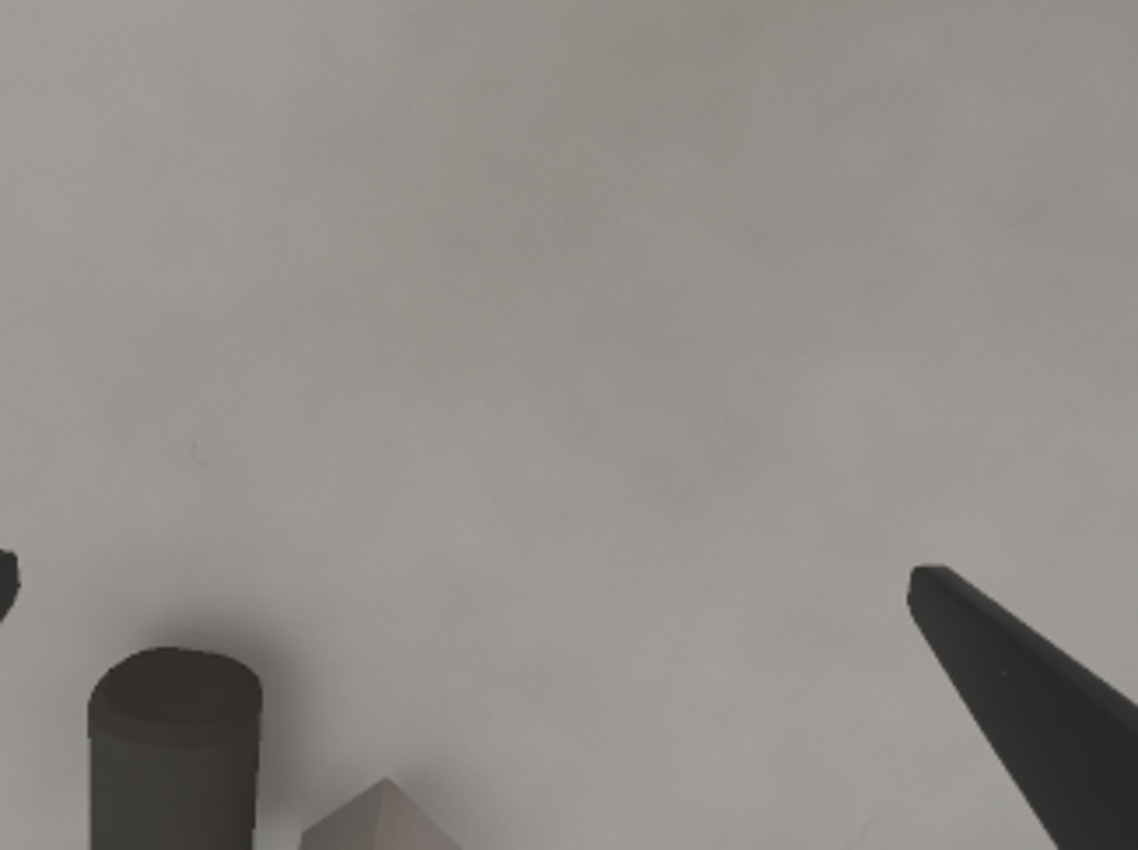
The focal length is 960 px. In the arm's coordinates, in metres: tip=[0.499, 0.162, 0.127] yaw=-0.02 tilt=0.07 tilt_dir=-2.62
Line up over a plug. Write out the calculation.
Plug: pixel (173, 781)
Going straight down, the gripper lands at: (484, 395)
Gap right in the picture ~ -0.053 m
Gap up in the picture ~ -0.067 m
Picture right, in the arm's axes = (cos(yaw), sin(yaw)) = (cos(-0.02), sin(-0.02)) = (1.000, -0.020)
Picture up, in the arm's axes = (-sin(yaw), cos(yaw)) = (0.020, 1.000)
Move = gap right * picture right + gap up * picture up = -0.053 * (1.000, -0.020) + (-0.067) * (0.020, 1.000) = (-0.054, -0.066) m
New position = tip + move = (0.499, 0.162) + (-0.054, -0.066) = (0.445, 0.096) m
Distance to move = sqrt((-0.054)**2 + (-0.066)**2) = 0.085 m
Lined up to begin with (within 0.02 m)? 0.085 >= 0.02, so no
